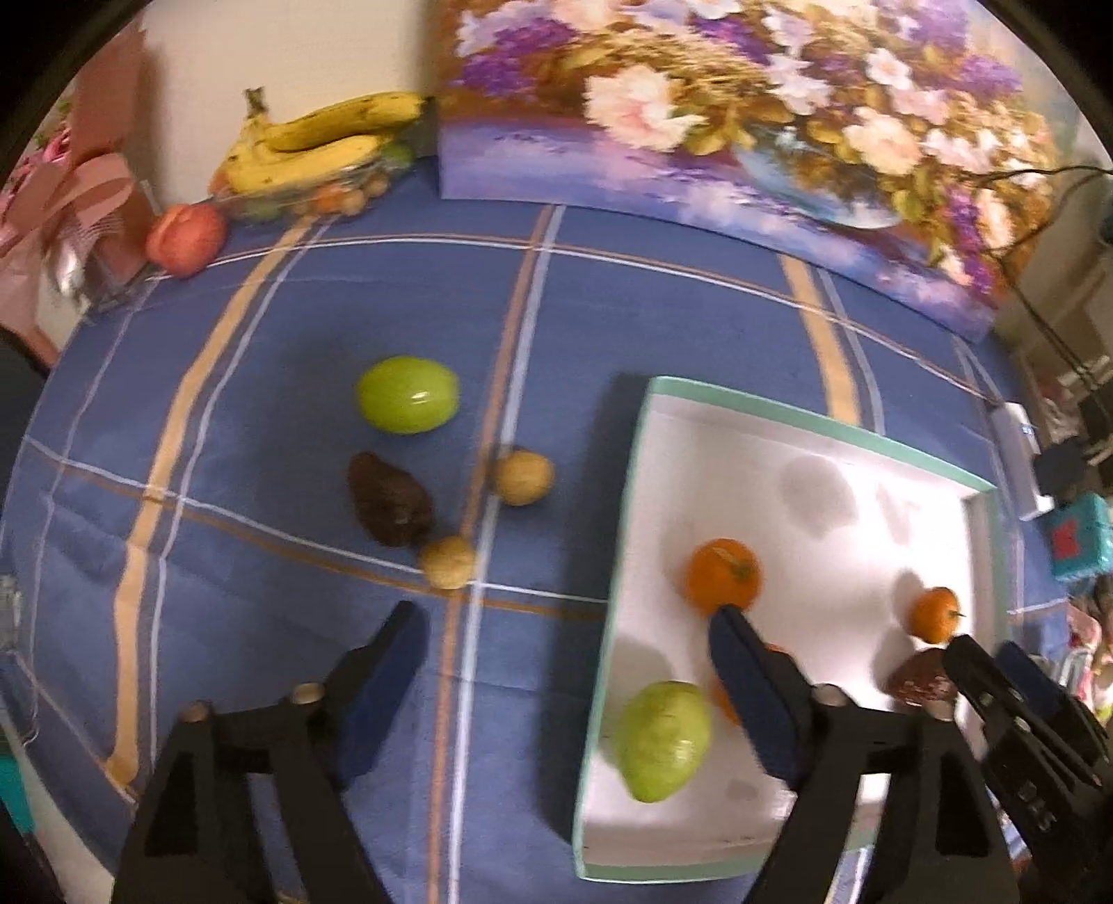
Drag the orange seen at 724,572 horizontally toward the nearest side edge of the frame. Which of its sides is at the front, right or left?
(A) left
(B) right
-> (B)
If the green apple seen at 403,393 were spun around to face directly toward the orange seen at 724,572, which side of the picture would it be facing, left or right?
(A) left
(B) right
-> (B)
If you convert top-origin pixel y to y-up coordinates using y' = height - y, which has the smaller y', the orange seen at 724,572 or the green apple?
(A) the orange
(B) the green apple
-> (A)
